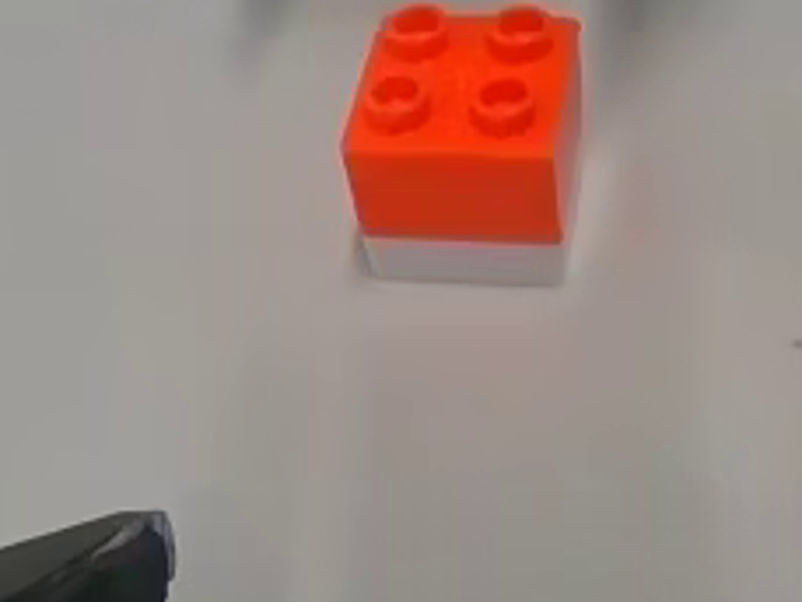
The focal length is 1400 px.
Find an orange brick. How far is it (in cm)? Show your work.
Location: (467, 106)
Opposite edges: (348, 124), (576, 124)
Apparent size = 576 − 348 = 228 px
Actual size ≈ 3.2 cm
Distance = focal length × actual size ÷ apparent size = 1400 × 3.2 ÷ 228 = 19.6 cm
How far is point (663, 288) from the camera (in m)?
0.212
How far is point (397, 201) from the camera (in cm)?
20.1
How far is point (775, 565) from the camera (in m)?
0.182
